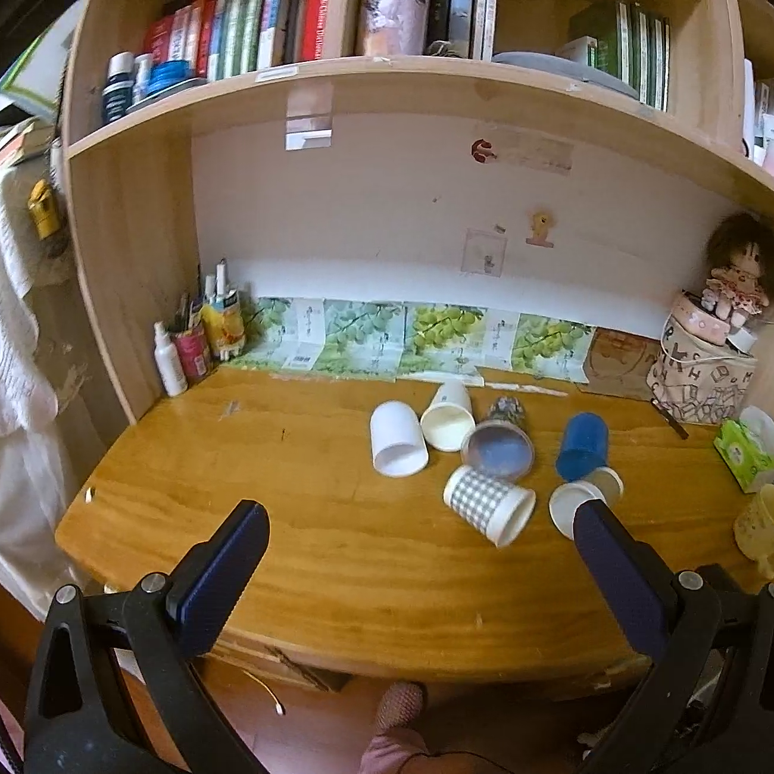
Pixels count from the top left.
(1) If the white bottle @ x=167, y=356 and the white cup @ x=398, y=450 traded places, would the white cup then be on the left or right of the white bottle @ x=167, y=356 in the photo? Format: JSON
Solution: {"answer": "left"}
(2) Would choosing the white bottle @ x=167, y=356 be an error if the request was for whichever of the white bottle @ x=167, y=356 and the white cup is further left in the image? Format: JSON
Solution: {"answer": "no"}
